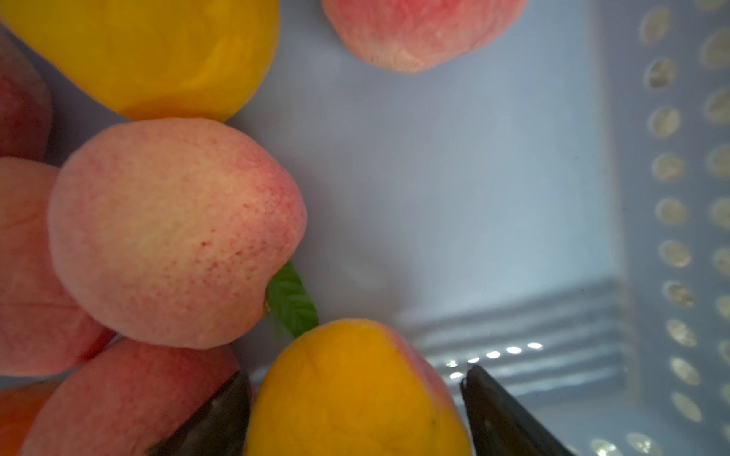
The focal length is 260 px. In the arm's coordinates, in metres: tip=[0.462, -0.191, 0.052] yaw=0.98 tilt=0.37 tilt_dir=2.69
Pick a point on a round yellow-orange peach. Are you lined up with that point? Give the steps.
Round yellow-orange peach: at (356, 394)
Going straight down, the gripper lands at: (362, 334)
Offset right in the picture: about 0.001 m
Offset up in the picture: about 0.018 m, ignoring height (the point only appears below the landing spot because of the viewpoint)
Picture right, in the arm's axes = (cos(yaw), sin(yaw)) = (cos(0.98), sin(0.98)) = (0.557, 0.830)
Picture up, in the arm's axes = (-sin(yaw), cos(yaw)) = (-0.830, 0.557)
Move = offset right * picture right + offset up * picture up = 0.001 * (0.557, 0.830) + 0.018 * (-0.830, 0.557) = (-0.014, 0.011) m
Goal = tip + move = (0.462, -0.191) + (-0.014, 0.011) = (0.448, -0.180) m
Length of the move = sqrt((-0.014)^2 + 0.011^2) = 0.018 m
Lined up (within 0.02 m)? 0.018 < 0.02, so yes
